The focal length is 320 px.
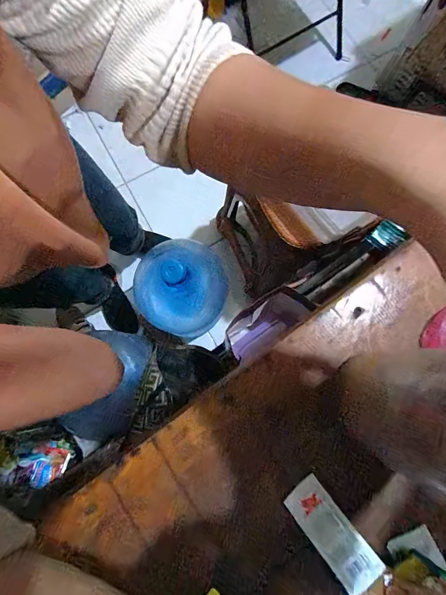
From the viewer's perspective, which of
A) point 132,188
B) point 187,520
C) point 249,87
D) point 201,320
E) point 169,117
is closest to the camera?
point 249,87

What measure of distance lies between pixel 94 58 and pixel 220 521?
1.153 ft

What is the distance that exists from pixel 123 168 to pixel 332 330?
1.250 m

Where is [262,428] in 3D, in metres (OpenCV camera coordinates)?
(0.034, 0.117, 0.292)

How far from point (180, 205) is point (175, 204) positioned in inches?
0.87

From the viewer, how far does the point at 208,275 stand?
3.269 ft

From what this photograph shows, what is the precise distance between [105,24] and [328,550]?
0.392 meters

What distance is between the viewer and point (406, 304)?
1.018 feet

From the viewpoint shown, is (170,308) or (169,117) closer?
(169,117)

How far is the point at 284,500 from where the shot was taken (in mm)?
275

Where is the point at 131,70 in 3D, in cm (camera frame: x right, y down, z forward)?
(-5.6, -14.0, 19.0)

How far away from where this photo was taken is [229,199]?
1.012m

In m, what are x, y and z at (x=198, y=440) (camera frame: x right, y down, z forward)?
(-0.023, 0.126, 0.287)

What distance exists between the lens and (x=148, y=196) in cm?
131.6

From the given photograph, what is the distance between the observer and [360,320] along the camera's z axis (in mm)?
307

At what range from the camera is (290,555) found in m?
0.261

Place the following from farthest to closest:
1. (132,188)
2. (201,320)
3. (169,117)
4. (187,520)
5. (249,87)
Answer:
(132,188), (201,320), (187,520), (169,117), (249,87)

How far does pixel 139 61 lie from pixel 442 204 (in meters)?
0.186

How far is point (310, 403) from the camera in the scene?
0.294 metres

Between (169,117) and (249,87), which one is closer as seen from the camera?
(249,87)

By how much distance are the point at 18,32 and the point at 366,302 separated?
324 millimetres

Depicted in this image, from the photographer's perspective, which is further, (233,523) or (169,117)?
(233,523)

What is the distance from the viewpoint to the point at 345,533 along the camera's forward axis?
0.263 m
